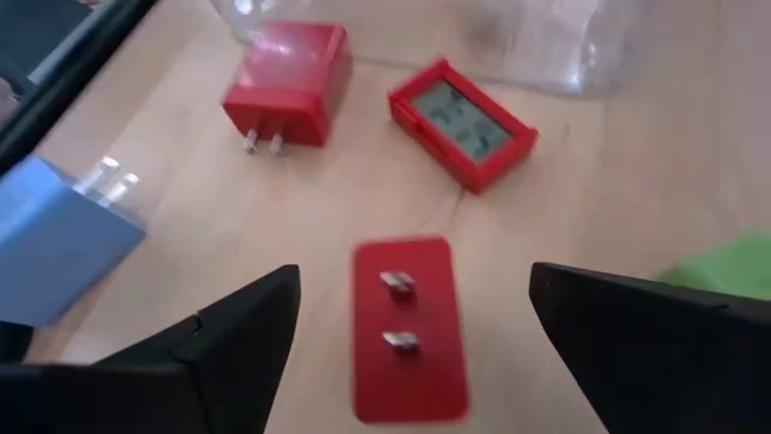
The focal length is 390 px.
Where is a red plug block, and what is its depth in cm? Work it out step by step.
Pixel: (407, 326)
Edges: (353, 331), (460, 329)
Size in pixels = √((460 - 353)² + (331 - 329)²) = 107 px
Real size ≈ 2.7 cm
Depth = focal length · real size / size in pixels = 390 · 2.7 / 107 = 9.8 cm
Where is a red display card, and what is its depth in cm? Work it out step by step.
Pixel: (464, 123)
Edges: (414, 77), (510, 168)
Size in pixels = √((510 - 414)² + (168 - 77)²) = 132 px
Real size ≈ 6.2 cm
Depth = focal length · real size / size in pixels = 390 · 6.2 / 132 = 18.3 cm
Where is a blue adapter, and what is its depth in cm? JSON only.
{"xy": [60, 235], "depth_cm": 14.8}
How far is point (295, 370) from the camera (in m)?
0.149
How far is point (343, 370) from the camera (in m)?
0.147
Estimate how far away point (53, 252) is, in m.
0.149
